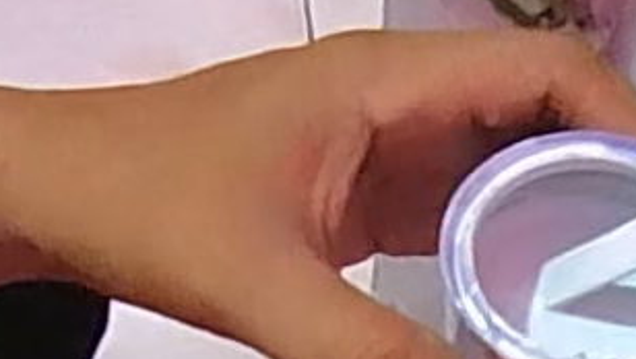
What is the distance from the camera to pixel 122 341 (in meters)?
0.740

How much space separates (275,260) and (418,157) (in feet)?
0.153

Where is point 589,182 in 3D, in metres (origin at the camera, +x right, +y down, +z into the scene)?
(0.056, 0.001, 0.251)

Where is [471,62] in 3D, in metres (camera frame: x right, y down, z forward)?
(0.032, -0.024, 0.253)

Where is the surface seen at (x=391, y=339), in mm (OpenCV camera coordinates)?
(14, 31, 230)

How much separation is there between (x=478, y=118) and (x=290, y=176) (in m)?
0.042

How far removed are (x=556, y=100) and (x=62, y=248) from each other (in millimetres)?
114

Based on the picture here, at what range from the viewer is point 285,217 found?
0.250 m

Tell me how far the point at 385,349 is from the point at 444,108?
0.056 meters

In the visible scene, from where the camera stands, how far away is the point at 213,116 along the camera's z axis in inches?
10.45

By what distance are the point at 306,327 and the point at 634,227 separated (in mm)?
68

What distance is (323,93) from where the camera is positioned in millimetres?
257

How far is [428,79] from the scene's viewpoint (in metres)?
0.252

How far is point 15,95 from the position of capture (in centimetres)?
29.7

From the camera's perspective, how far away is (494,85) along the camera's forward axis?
0.252 metres

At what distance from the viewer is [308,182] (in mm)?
252

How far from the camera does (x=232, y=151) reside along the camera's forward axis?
26.0 centimetres
